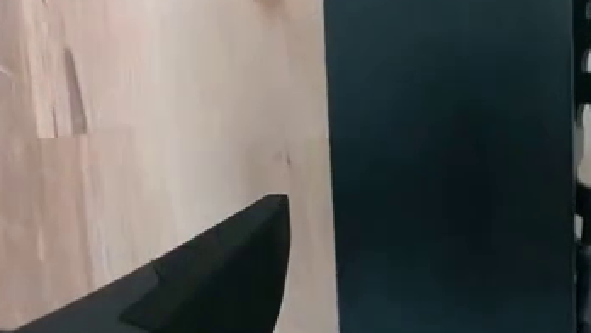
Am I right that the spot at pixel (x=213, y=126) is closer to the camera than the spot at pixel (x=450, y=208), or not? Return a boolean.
false
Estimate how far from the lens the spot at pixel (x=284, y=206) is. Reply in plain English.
Roughly 4.2 in.
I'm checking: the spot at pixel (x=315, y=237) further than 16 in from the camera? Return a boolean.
false
